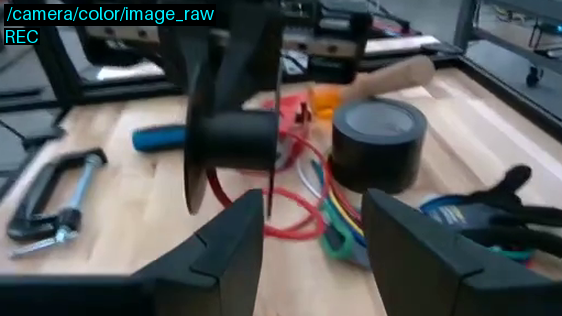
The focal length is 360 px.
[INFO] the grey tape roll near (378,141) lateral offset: Right: 0.093 meters.
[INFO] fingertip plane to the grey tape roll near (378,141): 0.254 meters.
